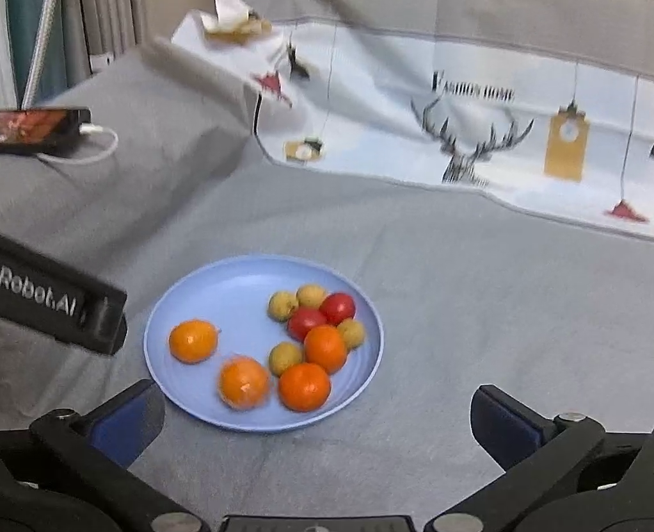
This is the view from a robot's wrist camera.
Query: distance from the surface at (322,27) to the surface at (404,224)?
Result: Looks like 34.4 cm.
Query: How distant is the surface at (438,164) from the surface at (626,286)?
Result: The distance is about 31.8 cm.
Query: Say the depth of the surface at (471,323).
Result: Around 42.3 cm.
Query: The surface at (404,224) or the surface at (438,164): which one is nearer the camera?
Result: Closer: the surface at (404,224)
